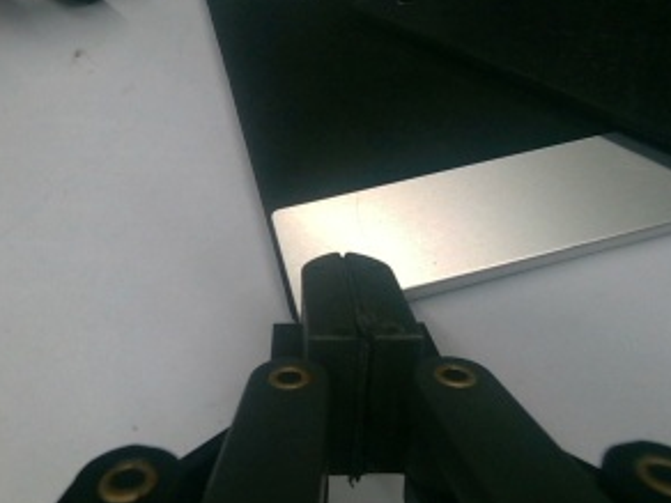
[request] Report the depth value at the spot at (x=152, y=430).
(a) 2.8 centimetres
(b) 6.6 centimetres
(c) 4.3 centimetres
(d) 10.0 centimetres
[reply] d
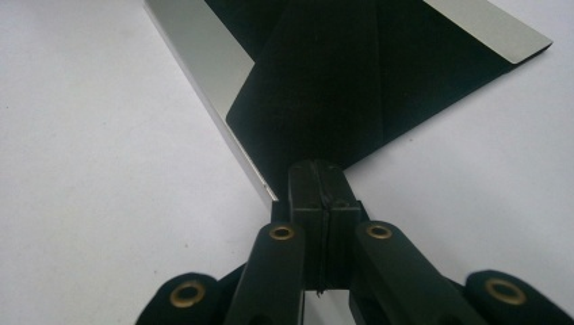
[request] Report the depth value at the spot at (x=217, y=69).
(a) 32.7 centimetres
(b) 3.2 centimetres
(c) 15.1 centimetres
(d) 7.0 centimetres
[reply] c
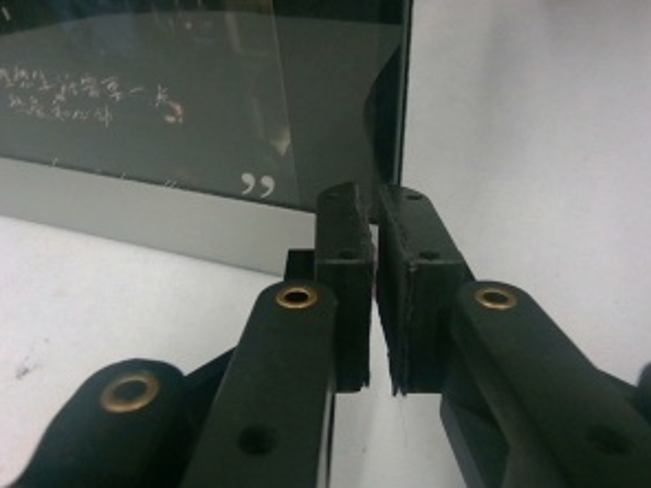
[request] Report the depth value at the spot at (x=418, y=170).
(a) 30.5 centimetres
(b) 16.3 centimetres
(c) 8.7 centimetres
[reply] b
